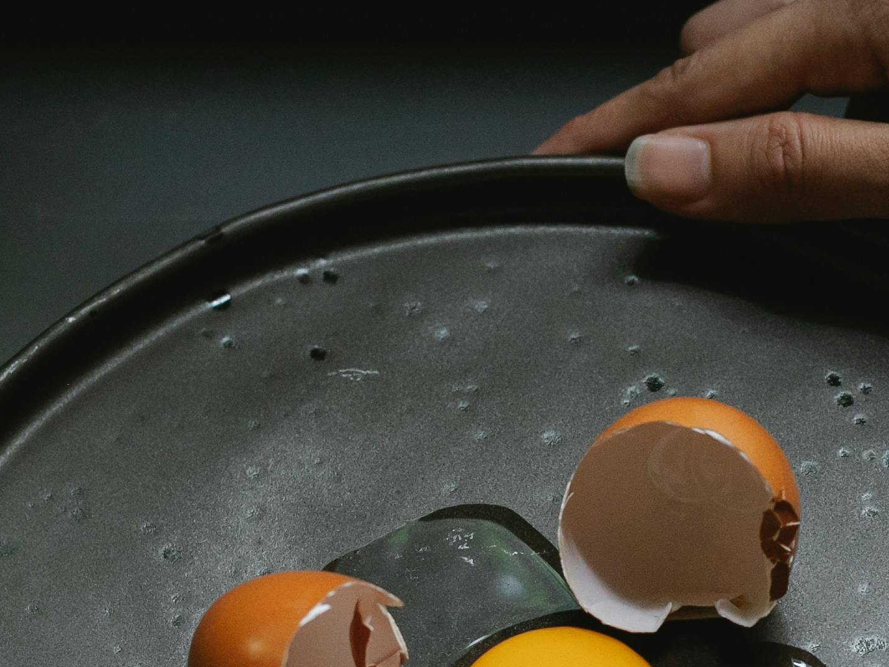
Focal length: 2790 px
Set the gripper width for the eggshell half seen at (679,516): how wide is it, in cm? 4.3 cm.
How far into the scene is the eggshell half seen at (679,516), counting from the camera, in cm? 50.8 cm.
